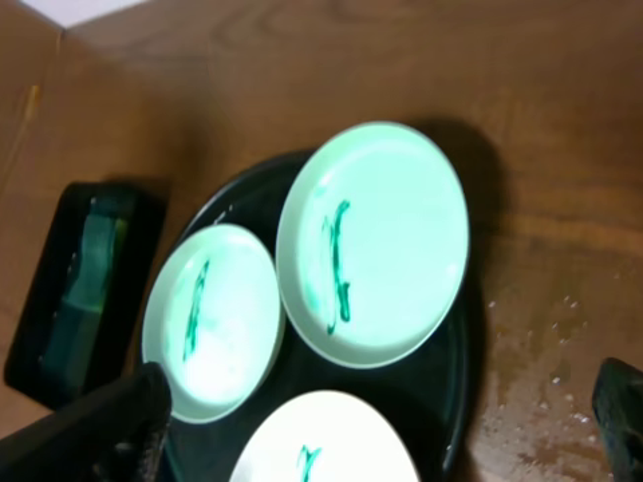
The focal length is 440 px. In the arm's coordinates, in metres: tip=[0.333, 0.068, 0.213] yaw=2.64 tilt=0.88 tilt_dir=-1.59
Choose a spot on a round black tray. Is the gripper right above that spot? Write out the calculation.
Round black tray: pixel (418, 388)
Going straight down, the gripper lands at: (542, 388)
Gap right in the picture ≈ -0.084 m
Gap up in the picture ≈ -0.001 m
Picture right, in the arm's axes = (cos(yaw), sin(yaw)) = (cos(2.64), sin(2.64)) = (-0.877, 0.481)
Picture up, in the arm's axes = (-sin(yaw), cos(yaw)) = (-0.481, -0.877)
Move = gap right · picture right + gap up · picture up = -0.084 · (-0.877, 0.481) + (-0.001) · (-0.481, -0.877) = (0.074, -0.040) m
Target = tip + move = (0.333, 0.068) + (0.074, -0.040) = (0.407, 0.028) m
Length of the move = √(0.074² + (-0.040)²) = 0.084 m
Lined up (within 0.02 m)? 0.084 ≥ 0.02, so no
